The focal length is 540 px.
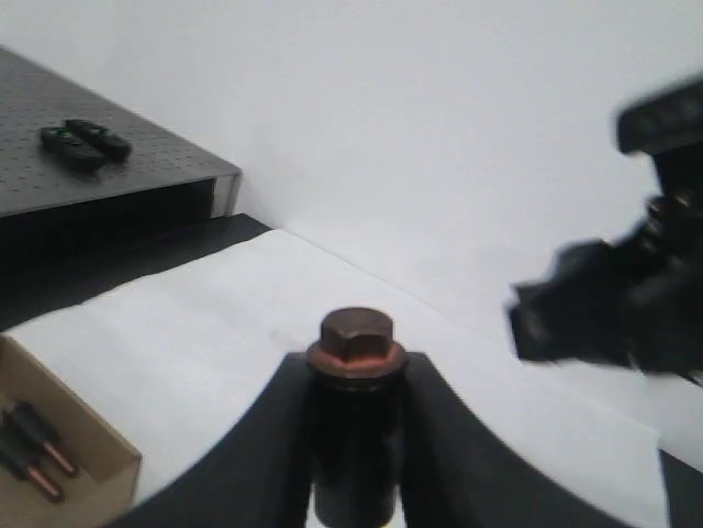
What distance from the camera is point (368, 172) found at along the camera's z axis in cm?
72.7

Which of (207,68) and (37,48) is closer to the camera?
(207,68)

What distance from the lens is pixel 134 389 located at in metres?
0.47

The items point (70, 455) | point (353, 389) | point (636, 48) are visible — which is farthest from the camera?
point (636, 48)

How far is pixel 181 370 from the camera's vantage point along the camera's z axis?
51.2 cm

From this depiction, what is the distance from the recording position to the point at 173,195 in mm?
737

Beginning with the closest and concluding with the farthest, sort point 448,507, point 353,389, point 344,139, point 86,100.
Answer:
point 448,507, point 353,389, point 344,139, point 86,100

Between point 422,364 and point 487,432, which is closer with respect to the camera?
point 487,432

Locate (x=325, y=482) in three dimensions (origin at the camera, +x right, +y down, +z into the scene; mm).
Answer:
(-5, 48, 108)

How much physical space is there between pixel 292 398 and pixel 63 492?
0.36 metres

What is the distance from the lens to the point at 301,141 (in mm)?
773

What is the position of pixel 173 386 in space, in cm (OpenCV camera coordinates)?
(-16.1, 13.1, 49.0)

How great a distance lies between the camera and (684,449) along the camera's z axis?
61.1 cm

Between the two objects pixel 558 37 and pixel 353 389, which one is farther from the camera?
pixel 558 37

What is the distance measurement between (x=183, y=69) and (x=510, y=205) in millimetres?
552

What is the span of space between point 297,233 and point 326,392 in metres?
0.73

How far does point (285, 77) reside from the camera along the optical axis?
75.9 centimetres

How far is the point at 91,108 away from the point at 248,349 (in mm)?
583

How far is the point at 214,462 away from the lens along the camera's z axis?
0.07 metres

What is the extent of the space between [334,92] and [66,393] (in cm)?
48.7

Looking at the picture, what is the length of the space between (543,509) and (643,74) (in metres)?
0.57

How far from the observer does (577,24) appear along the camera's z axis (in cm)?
55.1

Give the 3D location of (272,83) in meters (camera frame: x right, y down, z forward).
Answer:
(-0.113, -0.224, 0.773)
